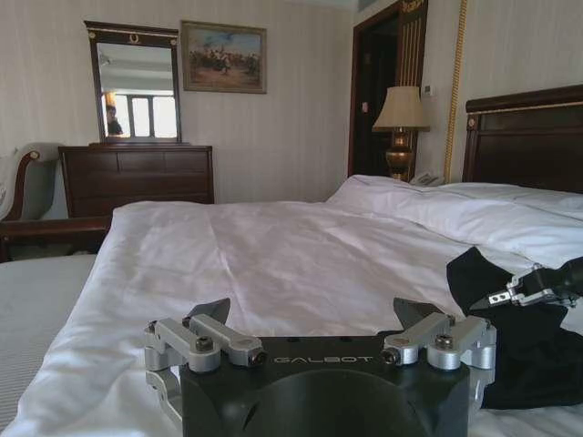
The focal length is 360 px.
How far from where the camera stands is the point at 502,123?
2.154 metres

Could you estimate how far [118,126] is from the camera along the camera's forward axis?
3193 mm

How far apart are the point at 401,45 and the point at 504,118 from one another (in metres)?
1.263

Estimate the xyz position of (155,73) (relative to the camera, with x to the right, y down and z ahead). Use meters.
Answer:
(-1.239, -1.345, 3.196)

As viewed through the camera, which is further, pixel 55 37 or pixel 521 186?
pixel 55 37

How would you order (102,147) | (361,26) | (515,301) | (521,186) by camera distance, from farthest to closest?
(361,26), (102,147), (521,186), (515,301)

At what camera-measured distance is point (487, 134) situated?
2.256 metres

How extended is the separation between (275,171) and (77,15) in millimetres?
2162

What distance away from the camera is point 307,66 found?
369.6 centimetres

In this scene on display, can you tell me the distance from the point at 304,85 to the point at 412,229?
2.879 metres

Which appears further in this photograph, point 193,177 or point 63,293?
point 193,177

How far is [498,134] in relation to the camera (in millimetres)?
2180

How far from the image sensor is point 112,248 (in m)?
1.045

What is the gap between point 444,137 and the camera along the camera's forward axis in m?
2.637

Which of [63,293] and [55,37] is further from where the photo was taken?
[55,37]

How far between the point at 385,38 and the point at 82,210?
3.269m

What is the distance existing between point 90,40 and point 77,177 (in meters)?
1.186

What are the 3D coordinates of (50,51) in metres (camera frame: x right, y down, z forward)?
(-2.011, -1.424, 2.946)

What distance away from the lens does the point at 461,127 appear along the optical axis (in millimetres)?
2486

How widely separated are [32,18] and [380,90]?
315.0cm

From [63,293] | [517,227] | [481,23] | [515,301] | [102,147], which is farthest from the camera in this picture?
[102,147]

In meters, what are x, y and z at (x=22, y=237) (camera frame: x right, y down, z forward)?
(-1.110, 0.055, 1.458)

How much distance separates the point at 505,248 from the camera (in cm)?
98.6
